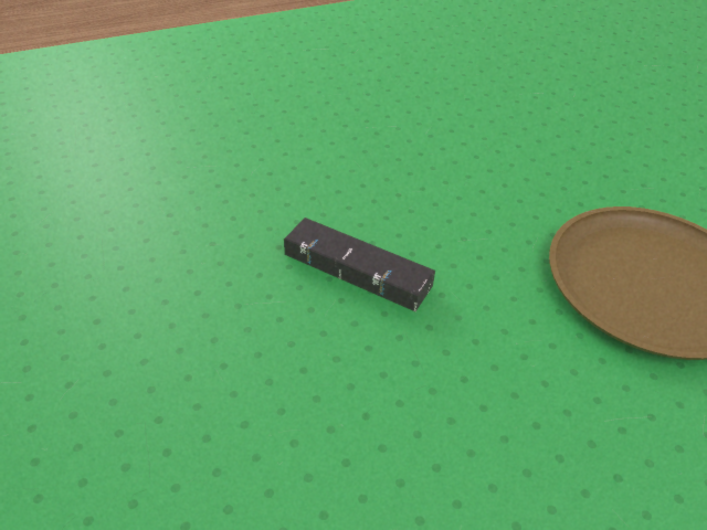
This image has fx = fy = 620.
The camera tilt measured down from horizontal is 45°.
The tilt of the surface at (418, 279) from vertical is 89°.
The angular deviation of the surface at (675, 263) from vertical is 90°.
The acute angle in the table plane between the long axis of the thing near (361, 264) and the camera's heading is 62°.
